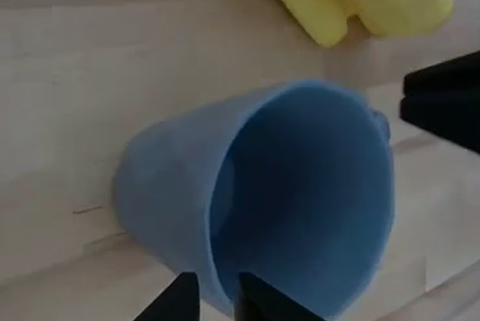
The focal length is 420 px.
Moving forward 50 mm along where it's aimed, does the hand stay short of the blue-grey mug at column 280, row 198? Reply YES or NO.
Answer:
YES.
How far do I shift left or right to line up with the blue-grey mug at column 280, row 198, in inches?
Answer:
Right 1.5 in.
